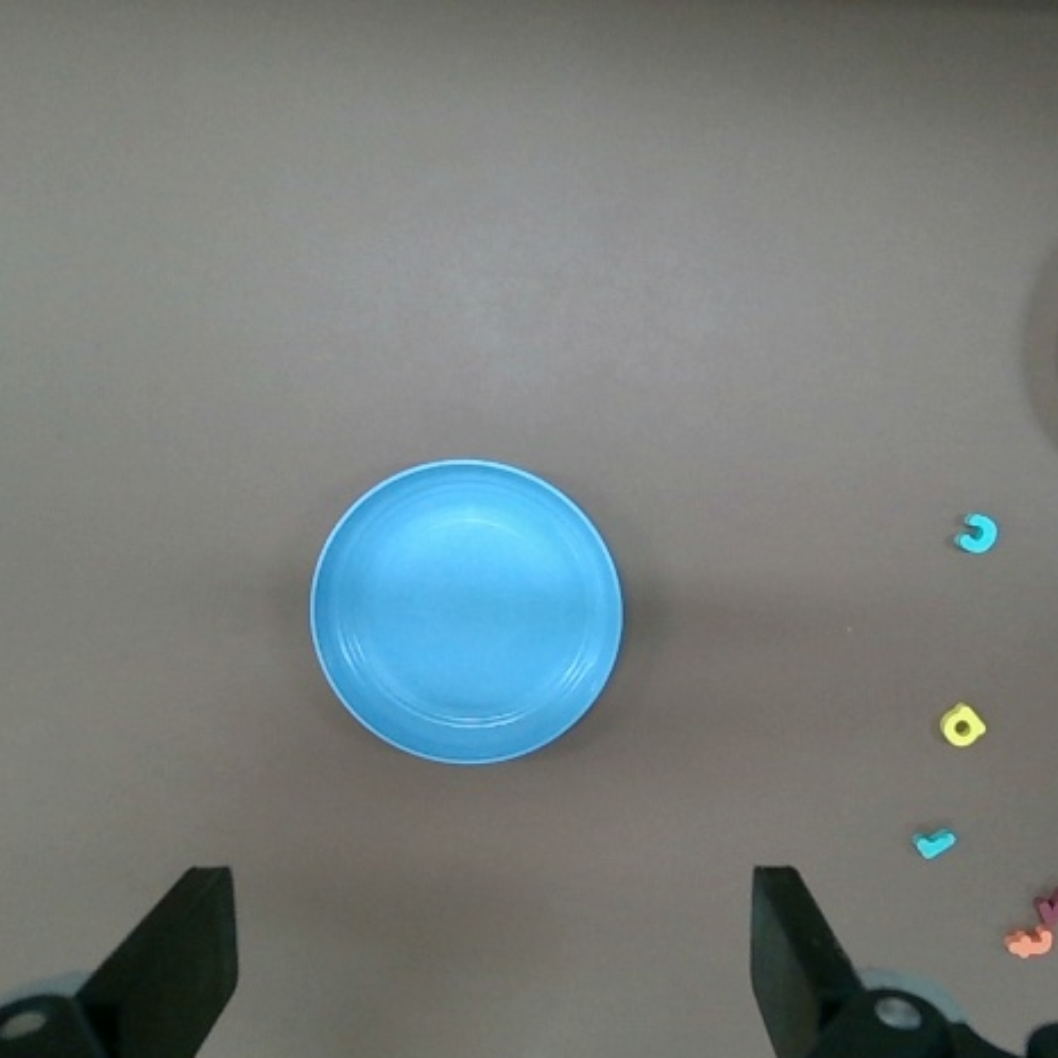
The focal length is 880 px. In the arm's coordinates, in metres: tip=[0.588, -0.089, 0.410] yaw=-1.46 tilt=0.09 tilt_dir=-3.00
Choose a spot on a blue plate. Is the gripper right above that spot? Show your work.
Blue plate: at (465, 583)
Where the gripper would land: (533, 537)
Gap right in the image ≈ -0.045 m
Gap up in the image ≈ -0.029 m
Image right, in the arm's axes = (cos(yaw), sin(yaw)) = (cos(-1.46), sin(-1.46)) = (0.111, -0.994)
Image up, in the arm's axes = (-sin(yaw), cos(yaw)) = (0.994, 0.111)
Move = gap right × image right + gap up × image up = -0.045 × (0.111, -0.994) + (-0.029) × (0.994, 0.111) = (-0.034, 0.042) m
Target = tip + move = (0.588, -0.089) + (-0.034, 0.042) = (0.554, -0.047) m
Distance to move = √((-0.034)² + 0.042²) = 0.054 m
Lined up (within 0.02 m)? 0.054 ≥ 0.02, so no
